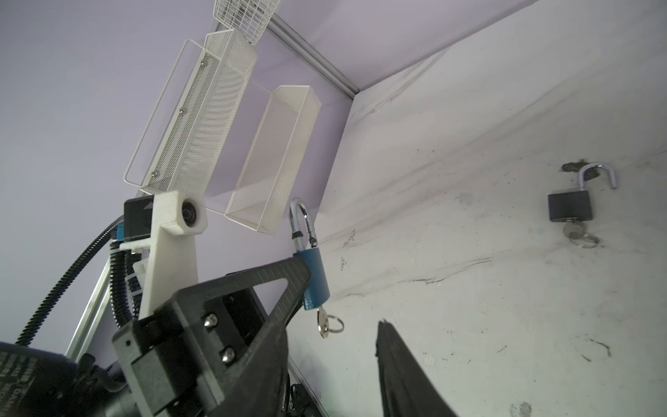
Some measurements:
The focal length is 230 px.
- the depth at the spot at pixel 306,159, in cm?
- 70.2cm from the camera.
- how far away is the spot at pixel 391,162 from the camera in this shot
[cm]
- Looks like 50.3cm.
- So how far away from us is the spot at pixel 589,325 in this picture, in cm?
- Looks like 21.8cm.
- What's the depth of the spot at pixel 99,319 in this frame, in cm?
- Somewhere near 45.9cm.
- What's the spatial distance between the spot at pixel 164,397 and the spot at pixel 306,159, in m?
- Estimated: 0.621m.
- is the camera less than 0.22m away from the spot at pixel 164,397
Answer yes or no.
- yes
